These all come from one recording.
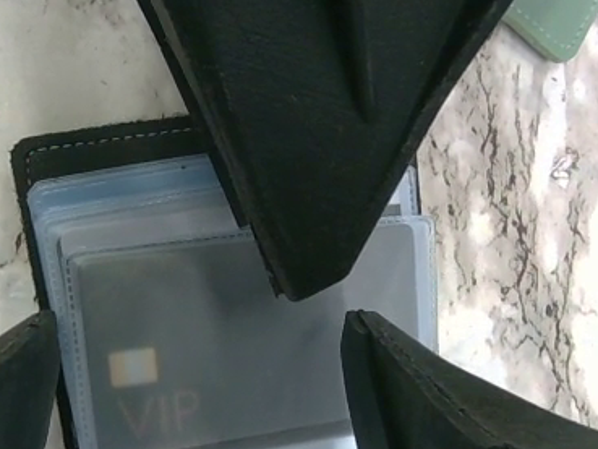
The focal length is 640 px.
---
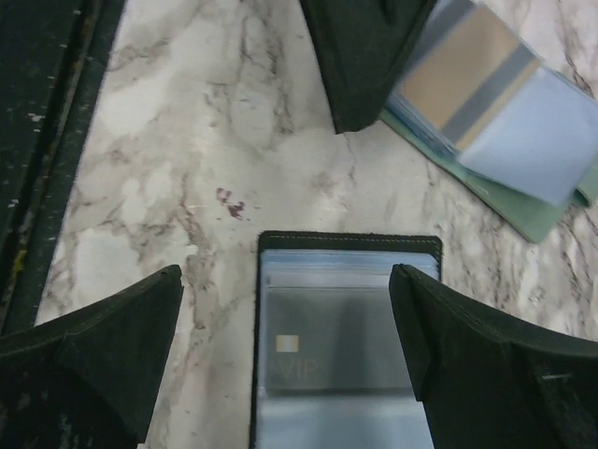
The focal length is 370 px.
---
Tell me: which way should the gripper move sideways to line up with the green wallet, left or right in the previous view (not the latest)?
right
